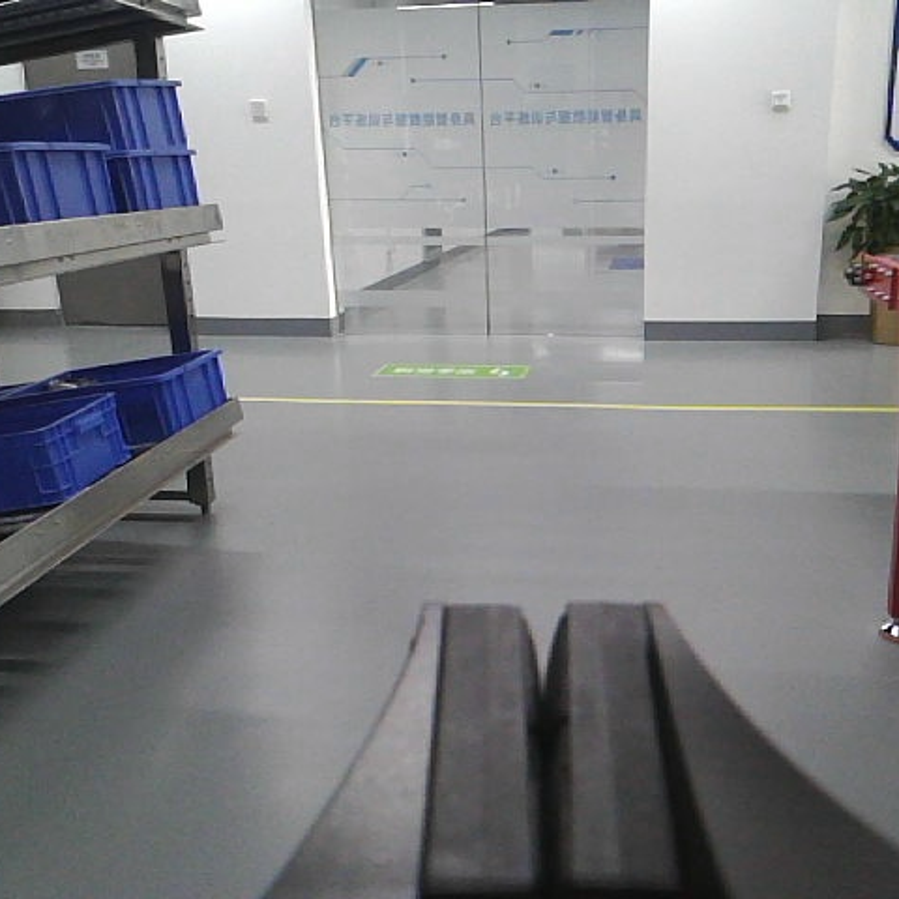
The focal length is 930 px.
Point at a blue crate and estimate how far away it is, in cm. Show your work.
Pixel: (0, 182)
Opposite edges: (22, 143), (30, 222)
Span in pixels = √((30 − 22)² + (222 − 143)²) = 79 px
Actual span ≈ 14.2 cm
Depth = focal length × actual span ÷ span in pixels = 930 × 14.2 ÷ 79 = 167.2 cm
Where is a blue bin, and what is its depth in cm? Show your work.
Pixel: (150, 178)
Opposite edges: (149, 152), (155, 208)
Span in pixels = √((155 − 149)² + (208 − 152)²) = 56 px
Actual span ≈ 13.0 cm
Depth = focal length × actual span ÷ span in pixels = 930 × 13.0 ÷ 56 = 215.9 cm
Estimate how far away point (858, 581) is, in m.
2.260
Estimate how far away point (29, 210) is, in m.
1.732
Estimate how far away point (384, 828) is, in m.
0.079
